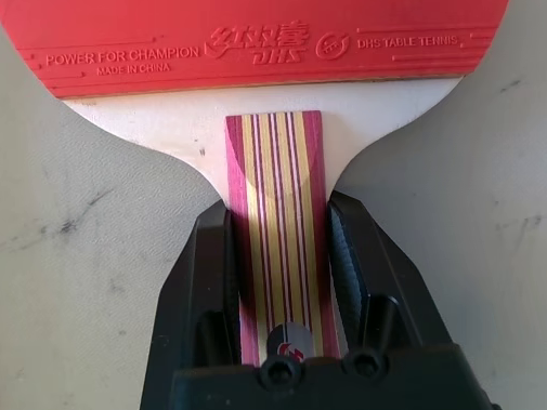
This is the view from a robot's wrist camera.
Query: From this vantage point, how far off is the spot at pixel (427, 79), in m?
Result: Approximately 0.111 metres.
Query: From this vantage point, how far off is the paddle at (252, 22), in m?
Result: Approximately 0.104 metres.
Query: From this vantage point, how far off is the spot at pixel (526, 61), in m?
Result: Approximately 0.130 metres.
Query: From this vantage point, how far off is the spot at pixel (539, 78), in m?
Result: Approximately 0.130 metres.
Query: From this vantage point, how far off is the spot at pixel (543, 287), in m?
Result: Approximately 0.141 metres.
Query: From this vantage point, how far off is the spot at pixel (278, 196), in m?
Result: Approximately 0.110 metres.
